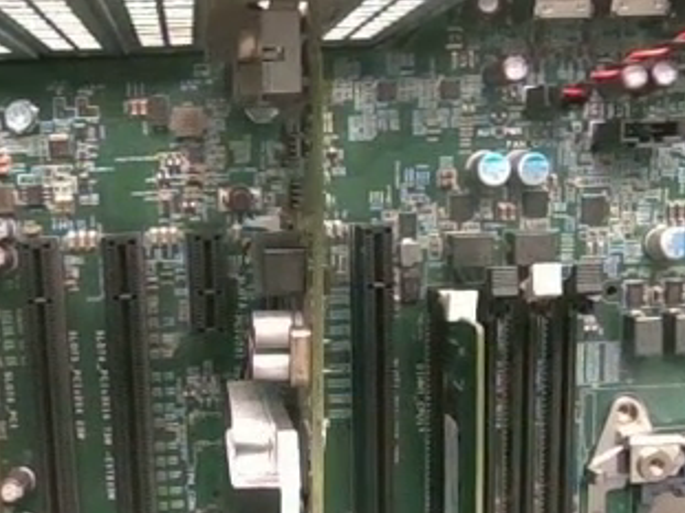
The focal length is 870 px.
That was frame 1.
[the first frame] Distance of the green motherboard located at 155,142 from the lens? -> 211 millimetres
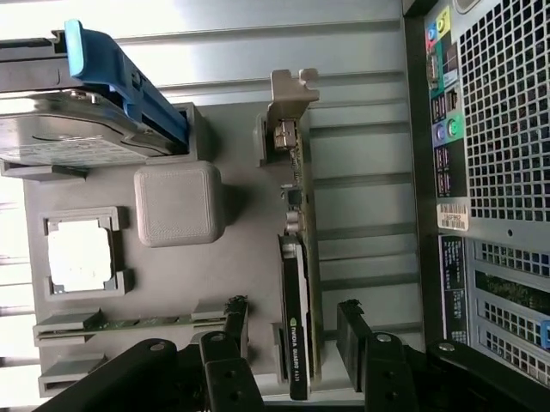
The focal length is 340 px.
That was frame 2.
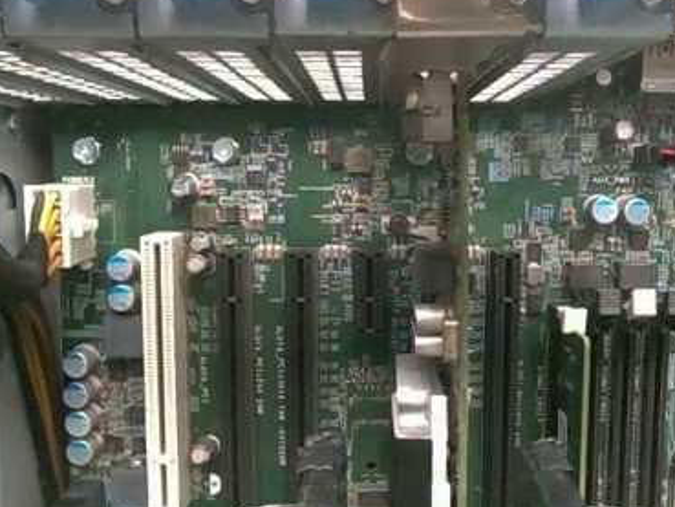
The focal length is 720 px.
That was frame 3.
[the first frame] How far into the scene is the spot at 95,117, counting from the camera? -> 208 millimetres
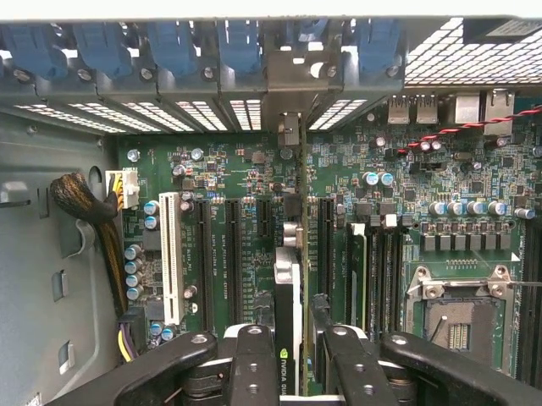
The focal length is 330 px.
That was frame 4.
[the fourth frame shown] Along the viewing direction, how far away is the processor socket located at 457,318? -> 232 millimetres
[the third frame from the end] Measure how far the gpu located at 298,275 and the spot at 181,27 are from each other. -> 209 millimetres
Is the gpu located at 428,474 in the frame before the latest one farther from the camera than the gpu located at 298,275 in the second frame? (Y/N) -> N
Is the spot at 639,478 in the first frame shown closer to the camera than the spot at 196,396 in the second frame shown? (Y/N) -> N
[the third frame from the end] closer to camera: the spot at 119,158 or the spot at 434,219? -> the spot at 119,158
